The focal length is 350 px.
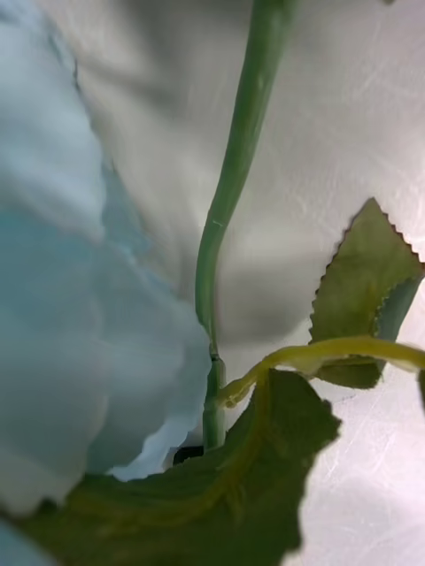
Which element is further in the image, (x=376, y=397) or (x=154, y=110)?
(x=376, y=397)

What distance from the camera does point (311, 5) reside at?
0.215 ft

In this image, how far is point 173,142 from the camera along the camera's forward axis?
0.234 feet

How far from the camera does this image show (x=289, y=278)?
0.083 m

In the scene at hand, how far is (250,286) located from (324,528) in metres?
0.084

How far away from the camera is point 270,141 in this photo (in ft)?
0.234

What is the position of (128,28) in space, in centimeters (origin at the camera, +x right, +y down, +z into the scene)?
(-1.5, -4.8, 6.5)

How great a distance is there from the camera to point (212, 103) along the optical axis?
69 millimetres

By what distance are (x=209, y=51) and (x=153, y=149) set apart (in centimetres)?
2.1

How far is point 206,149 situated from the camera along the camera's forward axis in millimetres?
72

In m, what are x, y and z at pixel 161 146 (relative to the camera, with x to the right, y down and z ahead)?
(-0.010, -0.028, 0.072)

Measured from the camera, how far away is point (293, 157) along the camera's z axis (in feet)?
0.237

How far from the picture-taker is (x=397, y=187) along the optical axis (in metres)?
0.077

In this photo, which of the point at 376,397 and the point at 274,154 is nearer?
the point at 274,154

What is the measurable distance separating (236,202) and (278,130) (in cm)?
1.7

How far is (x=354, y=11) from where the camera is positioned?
0.217 feet

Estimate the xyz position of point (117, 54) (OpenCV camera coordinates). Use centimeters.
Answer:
(-1.8, -4.5, 6.7)

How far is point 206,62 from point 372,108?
0.113 feet

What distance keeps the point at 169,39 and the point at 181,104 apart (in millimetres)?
12

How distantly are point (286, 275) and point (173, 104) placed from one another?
0.146 feet

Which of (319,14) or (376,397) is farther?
(376,397)
